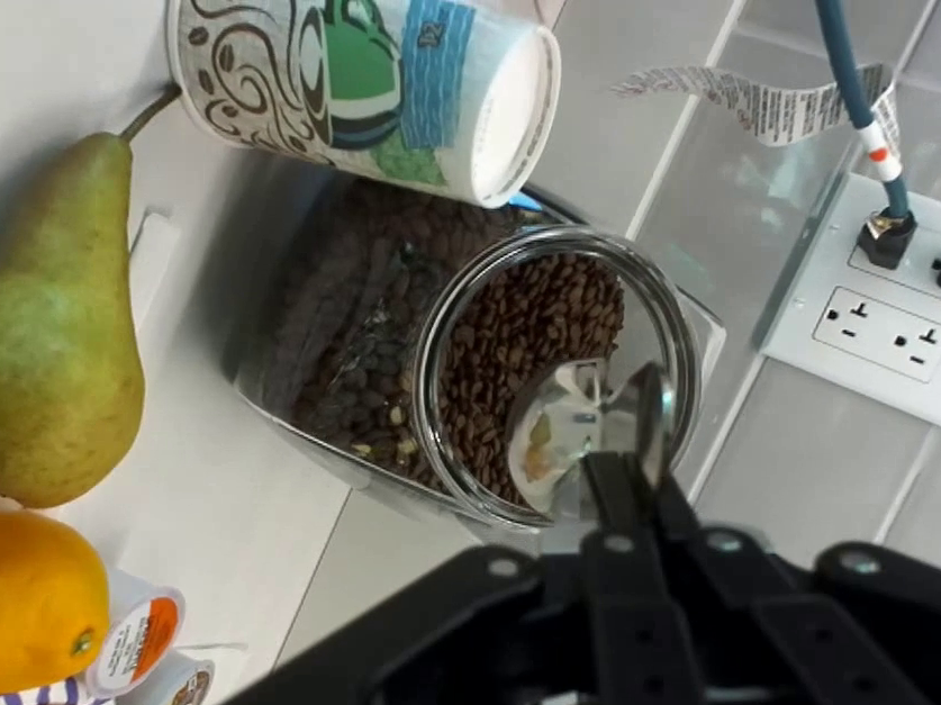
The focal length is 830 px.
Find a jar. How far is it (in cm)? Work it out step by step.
Position in the image: (400, 256)
Endpoints: (425, 506), (543, 199)
Apparent size = √((543 - 425)² + (506 - 199)²) = 329 px
Actual size ≈ 13.6 cm
Depth = focal length × actual size / apparent size = 830 × 13.6 / 329 = 34.3 cm
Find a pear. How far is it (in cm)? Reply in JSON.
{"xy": [26, 369], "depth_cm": 22.6}
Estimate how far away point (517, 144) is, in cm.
29.7
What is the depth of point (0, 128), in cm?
23.7
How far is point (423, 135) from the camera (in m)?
0.263
